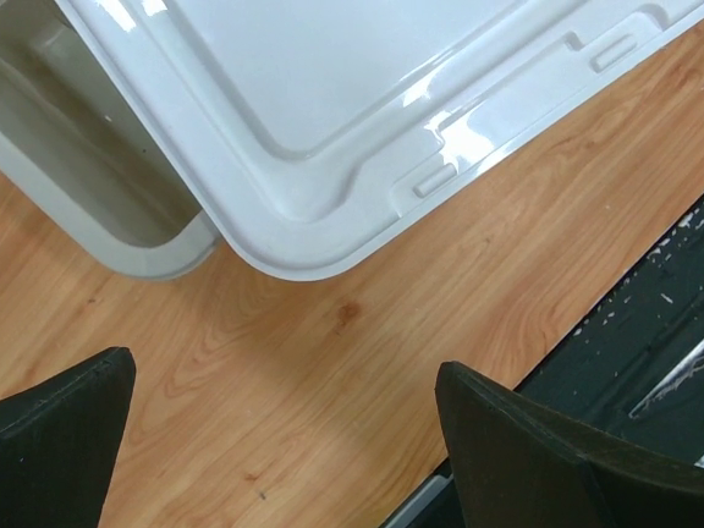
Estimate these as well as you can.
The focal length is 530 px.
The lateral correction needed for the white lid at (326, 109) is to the right.
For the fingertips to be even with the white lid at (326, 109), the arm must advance 3.3 inches.
